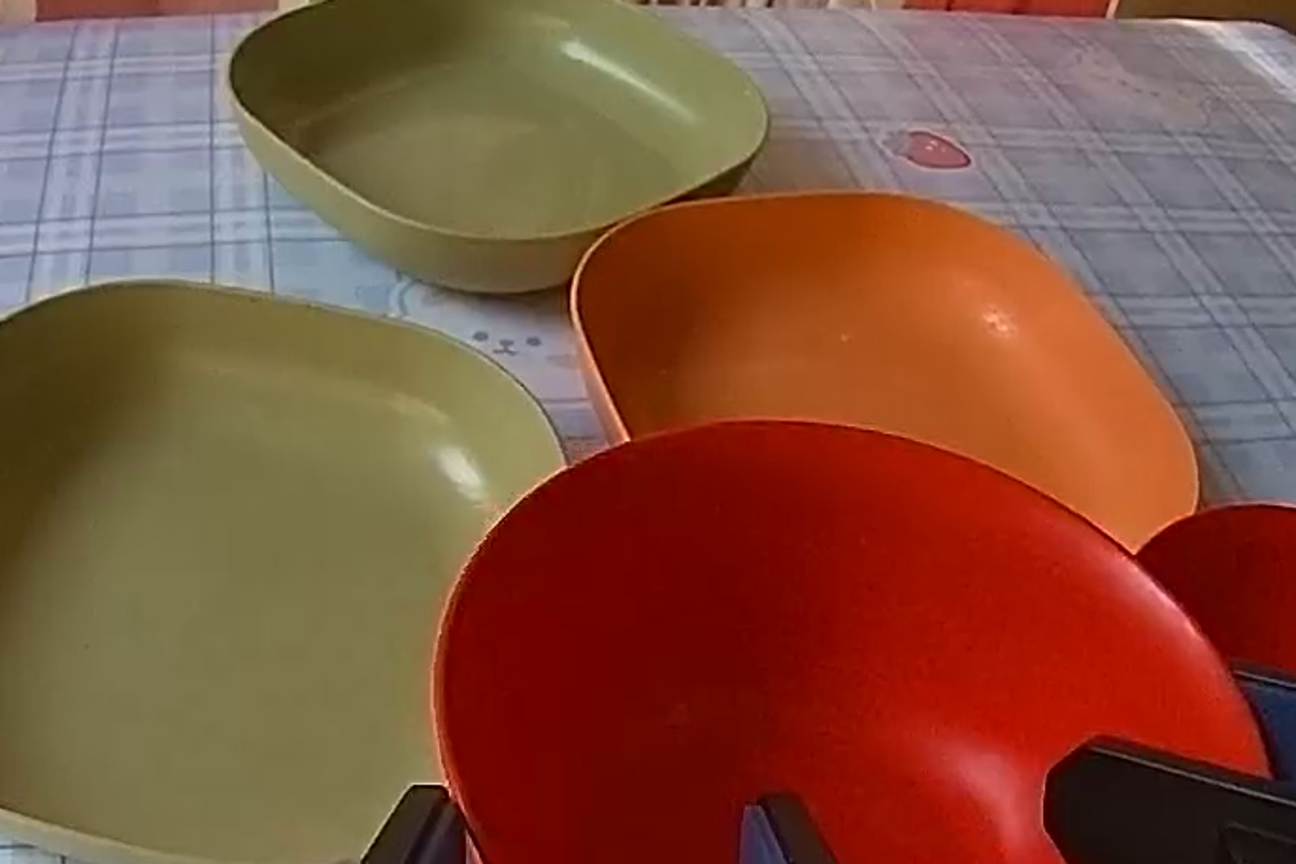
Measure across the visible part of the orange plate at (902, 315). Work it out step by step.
Actual size ≈ 15.1 cm
Opposite edges: (575, 275), (1171, 404)
Size in pixels = √((1171 − 575)² + (404 − 275)²) = 610 px
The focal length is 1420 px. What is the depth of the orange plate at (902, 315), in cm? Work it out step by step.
Distance from the camera = focal length × actual size / size in pixels = 1420 × 15.1 / 610 = 35.2 cm
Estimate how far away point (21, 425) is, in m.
0.292
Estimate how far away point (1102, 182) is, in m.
0.467
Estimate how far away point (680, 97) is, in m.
0.425
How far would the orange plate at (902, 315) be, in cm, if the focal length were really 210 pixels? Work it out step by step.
Distance from the camera = focal length × actual size / size in pixels = 210 × 15.1 / 610 = 5.2 cm
